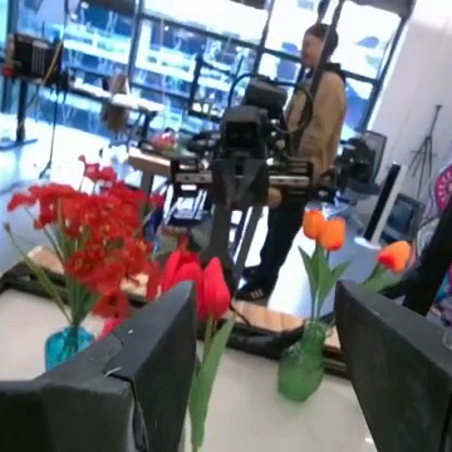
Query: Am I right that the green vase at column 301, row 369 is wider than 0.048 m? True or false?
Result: True
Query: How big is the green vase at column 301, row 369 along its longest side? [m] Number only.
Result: 0.121
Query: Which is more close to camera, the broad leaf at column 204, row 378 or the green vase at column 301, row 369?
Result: broad leaf
